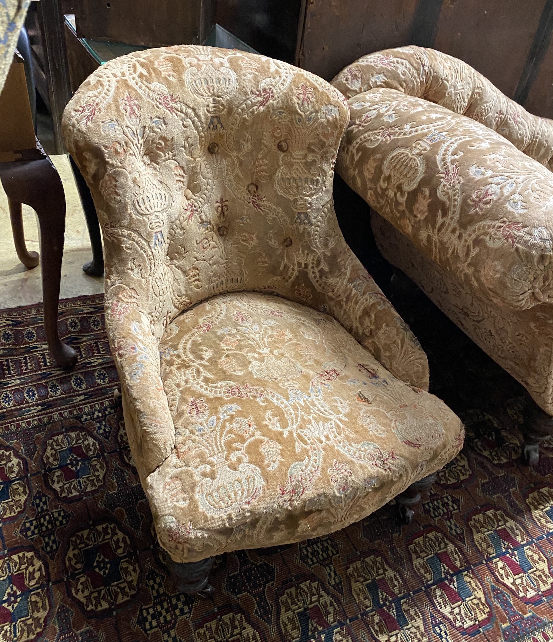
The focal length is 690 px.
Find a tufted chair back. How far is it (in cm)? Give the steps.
Pixel: (212, 177)
Endpoints: (86, 82), (343, 277)
Size in the image = √((343 - 86)² + (277 - 82)²) = 323 px
Physical size ≈ 58.4 cm
Depth = focal length · physical size / size in the image = 690 · 58.4 / 323 = 124.8 cm
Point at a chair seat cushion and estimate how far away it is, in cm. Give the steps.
Pixel: (281, 429)
Endpoints: (176, 434), (458, 421)
Size in the image = √((458 - 176)² + (434 - 421)²) = 282 px
Physical size ≈ 47.1 cm
Depth = focal length · physical size / size in the image = 690 · 47.1 / 282 = 115.2 cm
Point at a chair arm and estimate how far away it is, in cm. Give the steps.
Pixel: (140, 385)
Endpoints: (124, 302), (156, 468)
Size in the image = √((156 - 124)² + (468 - 302)²) = 169 px
Physical size ≈ 26.6 cm
Depth = focal length · physical size / size in the image = 690 · 26.6 / 169 = 108.6 cm
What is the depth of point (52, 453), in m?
1.459
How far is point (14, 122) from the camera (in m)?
1.296
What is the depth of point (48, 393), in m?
1.575
